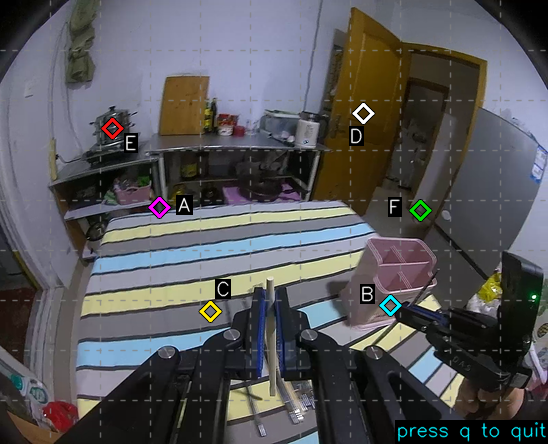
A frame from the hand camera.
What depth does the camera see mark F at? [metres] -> 2.517 metres
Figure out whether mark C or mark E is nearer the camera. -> mark C
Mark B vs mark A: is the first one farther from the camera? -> no
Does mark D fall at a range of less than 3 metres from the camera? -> yes
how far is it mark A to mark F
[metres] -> 3.195 metres
